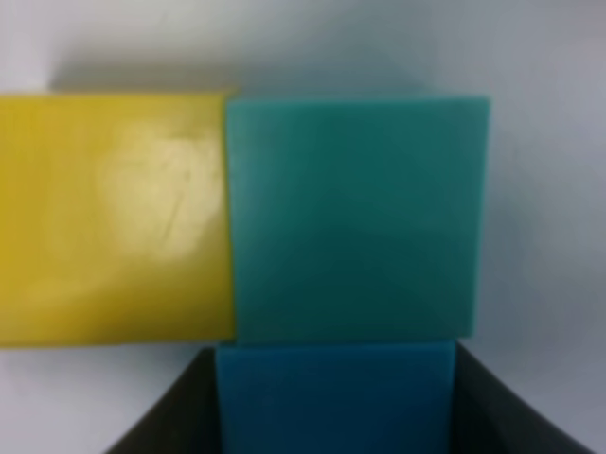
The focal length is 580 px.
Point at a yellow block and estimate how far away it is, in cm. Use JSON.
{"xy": [115, 218], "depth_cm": 8.8}
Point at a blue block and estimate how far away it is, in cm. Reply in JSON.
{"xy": [336, 398], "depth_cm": 10.1}
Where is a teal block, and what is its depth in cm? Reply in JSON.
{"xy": [355, 218], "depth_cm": 9.1}
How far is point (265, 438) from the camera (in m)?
0.103
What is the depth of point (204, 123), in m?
0.086
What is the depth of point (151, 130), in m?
0.086
